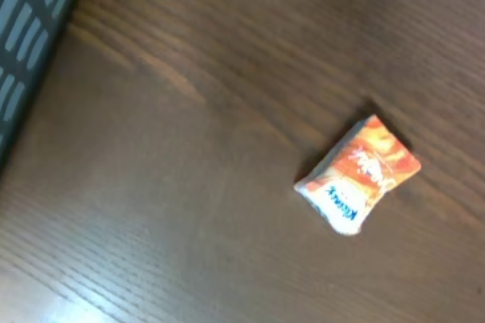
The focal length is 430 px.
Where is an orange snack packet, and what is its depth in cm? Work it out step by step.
Position in the image: (368, 164)
Opposite edges: (321, 213), (397, 138)
Apparent size = √((397 − 321)² + (213 − 138)²) = 107 px
True size ≈ 7.4 cm
Distance from the camera = focal length × true size / apparent size = 430 × 7.4 / 107 = 29.7 cm
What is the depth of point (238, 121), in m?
0.331
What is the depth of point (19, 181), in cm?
33.3
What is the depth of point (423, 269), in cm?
33.7
